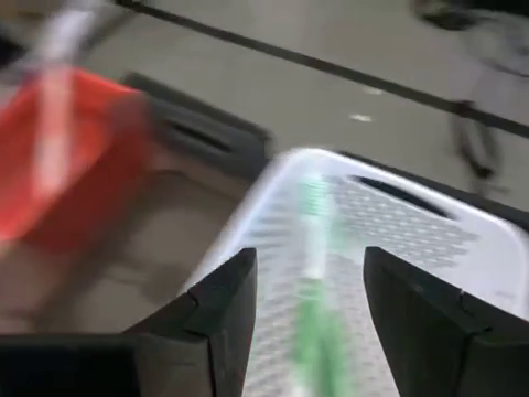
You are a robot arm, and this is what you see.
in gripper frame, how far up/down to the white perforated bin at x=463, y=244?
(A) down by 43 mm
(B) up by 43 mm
A
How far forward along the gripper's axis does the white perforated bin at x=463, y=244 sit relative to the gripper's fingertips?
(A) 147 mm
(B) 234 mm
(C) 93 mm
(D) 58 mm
C
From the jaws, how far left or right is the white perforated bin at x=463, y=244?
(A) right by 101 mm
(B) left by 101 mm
A
